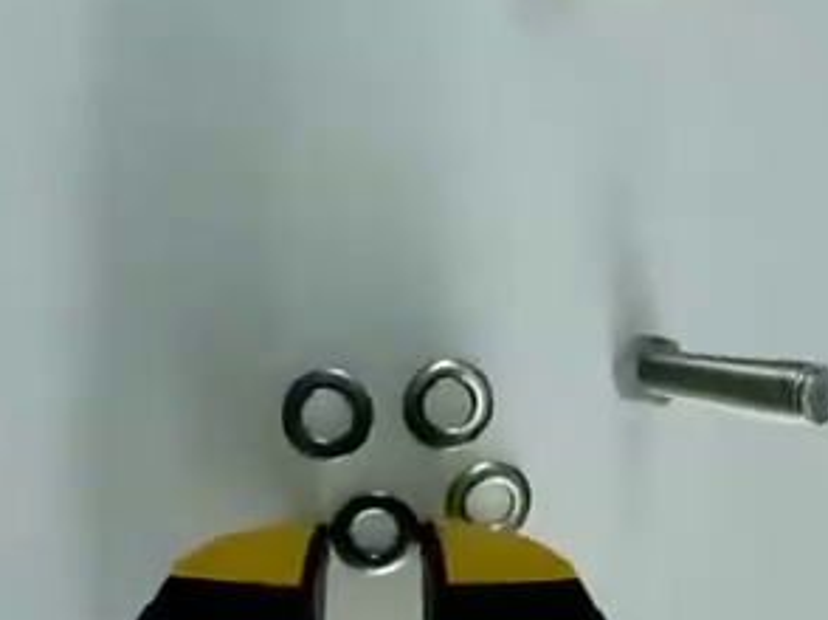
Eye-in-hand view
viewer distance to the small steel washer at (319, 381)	0.13 meters
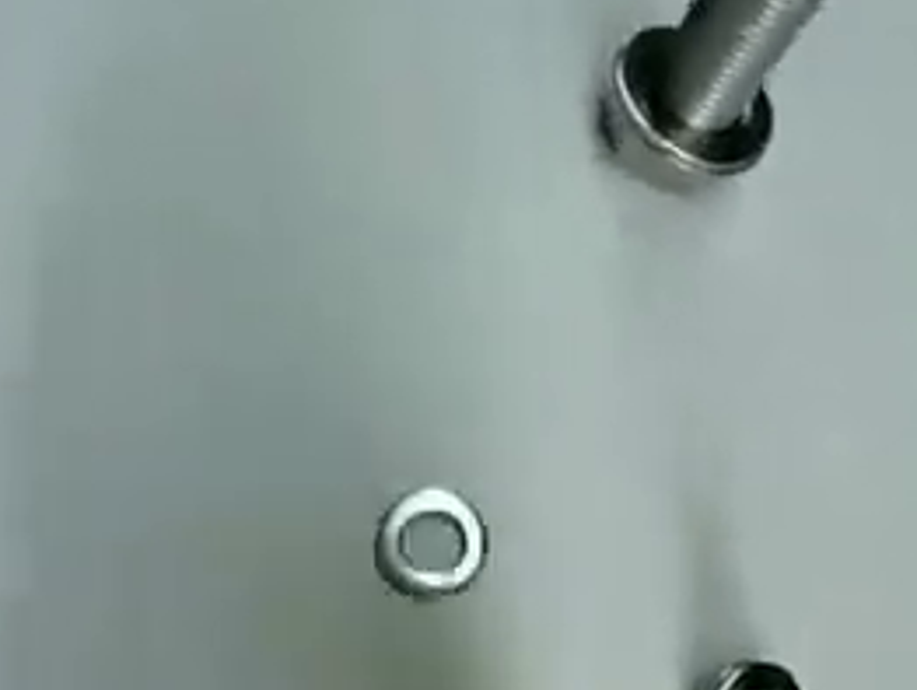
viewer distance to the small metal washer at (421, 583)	0.13 meters
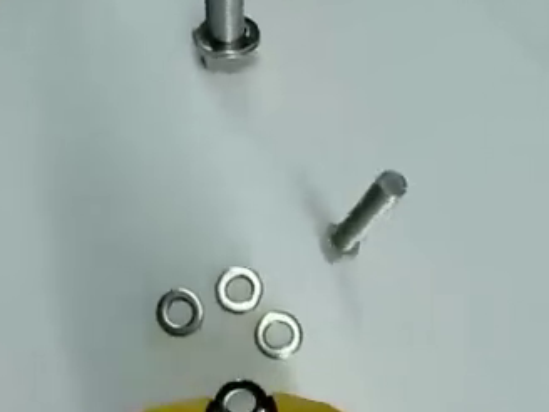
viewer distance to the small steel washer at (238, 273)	0.15 meters
